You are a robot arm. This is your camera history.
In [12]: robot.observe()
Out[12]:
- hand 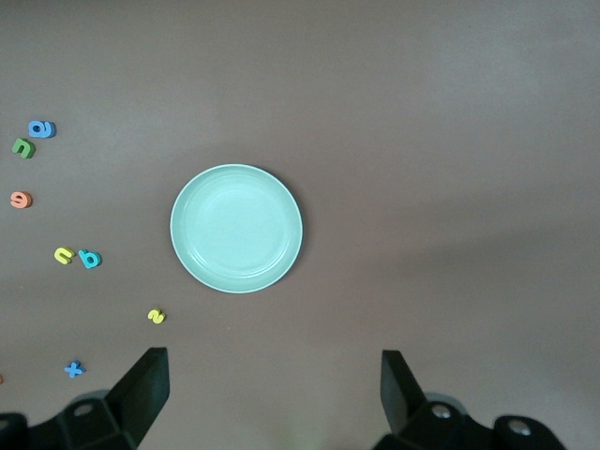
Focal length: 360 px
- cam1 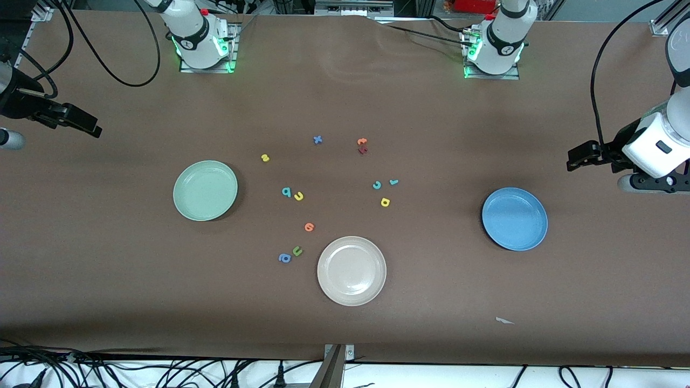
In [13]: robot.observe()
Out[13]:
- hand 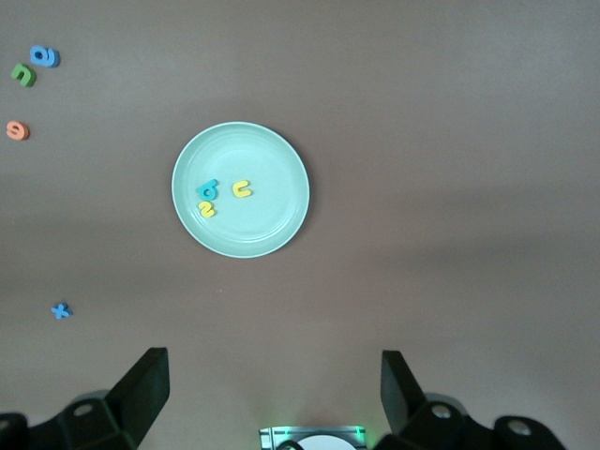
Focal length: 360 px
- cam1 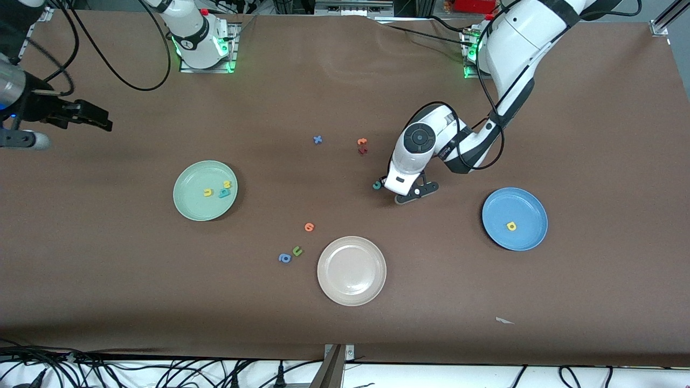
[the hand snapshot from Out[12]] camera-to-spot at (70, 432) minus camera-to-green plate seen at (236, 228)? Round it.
-47 centimetres

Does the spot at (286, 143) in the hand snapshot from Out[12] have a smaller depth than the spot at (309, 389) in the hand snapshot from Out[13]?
yes

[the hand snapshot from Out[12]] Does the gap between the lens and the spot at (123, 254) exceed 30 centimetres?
yes

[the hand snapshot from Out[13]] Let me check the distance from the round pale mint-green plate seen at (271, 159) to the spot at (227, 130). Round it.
7 centimetres

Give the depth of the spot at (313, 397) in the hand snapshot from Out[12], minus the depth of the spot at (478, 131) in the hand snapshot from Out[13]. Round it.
12 centimetres

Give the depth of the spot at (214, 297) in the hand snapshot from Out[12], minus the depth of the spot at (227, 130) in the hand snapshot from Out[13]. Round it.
9 centimetres

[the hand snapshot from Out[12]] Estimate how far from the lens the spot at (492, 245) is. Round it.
57 centimetres

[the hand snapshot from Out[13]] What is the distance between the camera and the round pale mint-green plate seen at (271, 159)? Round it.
53 centimetres

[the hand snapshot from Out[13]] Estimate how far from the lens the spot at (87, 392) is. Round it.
67 centimetres

